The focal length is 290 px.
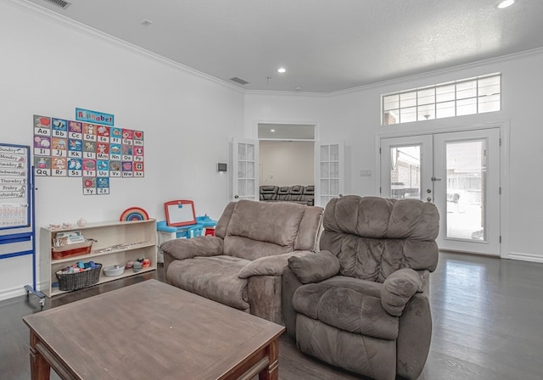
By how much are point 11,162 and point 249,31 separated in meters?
2.95

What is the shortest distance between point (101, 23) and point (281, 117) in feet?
11.1

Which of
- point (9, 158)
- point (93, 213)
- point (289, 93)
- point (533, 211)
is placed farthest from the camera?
point (289, 93)

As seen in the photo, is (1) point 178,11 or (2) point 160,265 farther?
(2) point 160,265

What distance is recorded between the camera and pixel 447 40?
3.84 meters

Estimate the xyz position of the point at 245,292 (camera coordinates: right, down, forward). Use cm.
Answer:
(-19, 75, 214)

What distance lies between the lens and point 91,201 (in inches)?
140

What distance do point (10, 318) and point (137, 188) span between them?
6.39ft

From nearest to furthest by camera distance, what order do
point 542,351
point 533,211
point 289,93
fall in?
point 542,351 → point 533,211 → point 289,93

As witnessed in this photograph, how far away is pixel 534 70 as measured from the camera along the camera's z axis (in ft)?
13.9

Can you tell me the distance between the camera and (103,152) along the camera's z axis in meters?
3.68

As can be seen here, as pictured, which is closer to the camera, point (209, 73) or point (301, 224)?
point (301, 224)

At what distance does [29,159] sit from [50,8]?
5.33 feet

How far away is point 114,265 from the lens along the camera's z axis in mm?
3766

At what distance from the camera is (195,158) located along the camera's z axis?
4.93 m

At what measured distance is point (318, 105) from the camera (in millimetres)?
6102

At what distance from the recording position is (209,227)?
4594mm

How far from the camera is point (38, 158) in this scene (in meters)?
3.12

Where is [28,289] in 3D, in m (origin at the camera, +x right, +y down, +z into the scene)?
(-2.46, 1.01, 2.96)

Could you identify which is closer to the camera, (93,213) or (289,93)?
(93,213)

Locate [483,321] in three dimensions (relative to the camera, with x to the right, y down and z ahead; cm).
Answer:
(173, 108, 239)

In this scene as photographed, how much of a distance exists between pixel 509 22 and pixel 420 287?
3.66 m

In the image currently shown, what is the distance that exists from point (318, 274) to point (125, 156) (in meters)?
3.12
